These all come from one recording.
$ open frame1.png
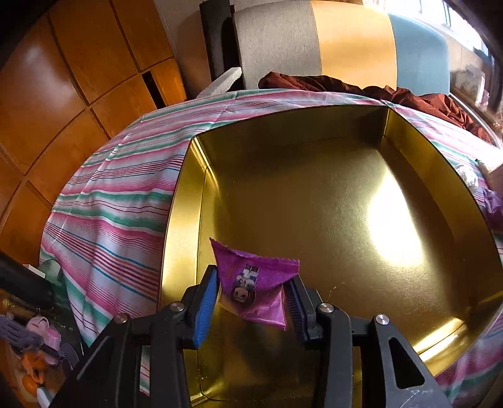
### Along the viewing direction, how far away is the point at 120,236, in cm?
22.1

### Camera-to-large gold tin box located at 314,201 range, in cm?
18.6

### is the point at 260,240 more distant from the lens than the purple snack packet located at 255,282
yep

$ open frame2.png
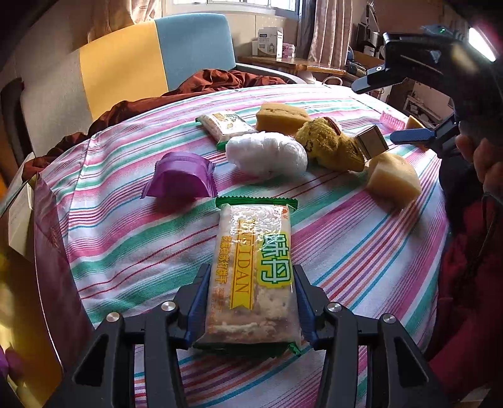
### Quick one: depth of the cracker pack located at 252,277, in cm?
9.8

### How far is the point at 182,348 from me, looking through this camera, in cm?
6.2

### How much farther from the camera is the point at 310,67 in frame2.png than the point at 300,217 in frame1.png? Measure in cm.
57.2

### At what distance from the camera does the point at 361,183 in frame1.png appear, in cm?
18.5

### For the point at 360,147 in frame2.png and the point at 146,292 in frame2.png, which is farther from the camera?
point at 360,147 in frame2.png

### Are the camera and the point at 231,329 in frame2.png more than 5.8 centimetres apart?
yep

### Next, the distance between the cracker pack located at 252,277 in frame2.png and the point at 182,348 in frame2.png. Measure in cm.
5.1

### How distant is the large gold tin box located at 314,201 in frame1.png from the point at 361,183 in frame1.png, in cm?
6.3

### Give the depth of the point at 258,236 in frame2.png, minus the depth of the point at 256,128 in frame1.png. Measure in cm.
-10.8

